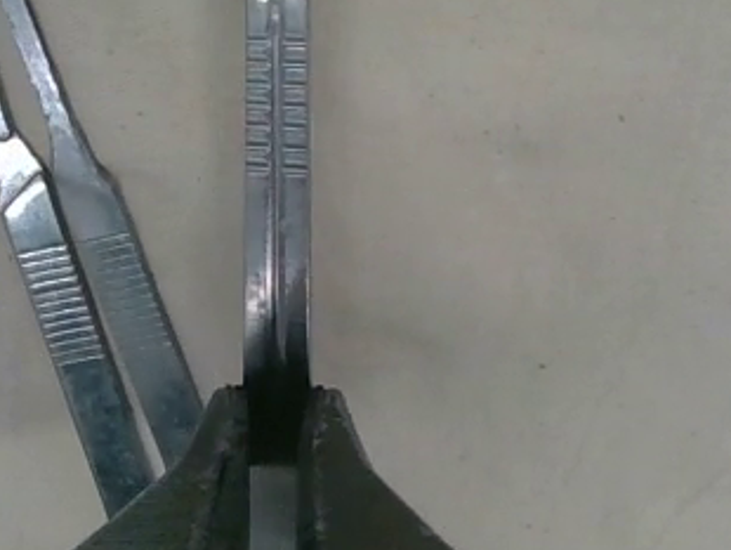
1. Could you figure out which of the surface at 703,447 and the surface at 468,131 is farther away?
surface at 703,447
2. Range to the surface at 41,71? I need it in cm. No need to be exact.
14
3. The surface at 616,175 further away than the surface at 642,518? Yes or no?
No.
